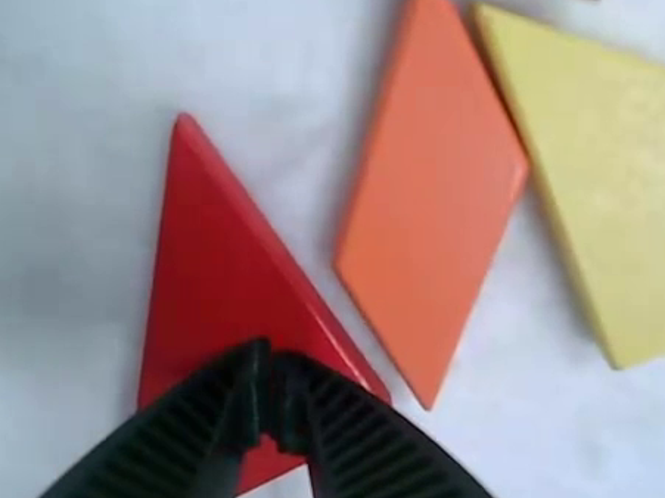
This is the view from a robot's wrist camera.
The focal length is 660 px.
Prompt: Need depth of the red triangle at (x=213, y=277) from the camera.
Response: Measured from the camera, the red triangle at (x=213, y=277) is 4.6 inches away.

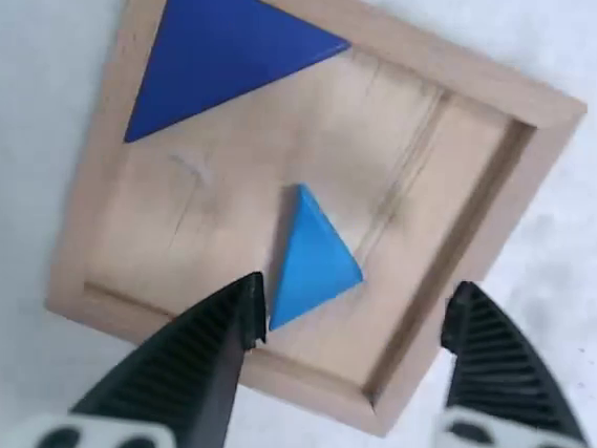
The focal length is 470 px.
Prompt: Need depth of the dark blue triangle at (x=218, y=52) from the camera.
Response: Measured from the camera, the dark blue triangle at (x=218, y=52) is 4.5 inches away.

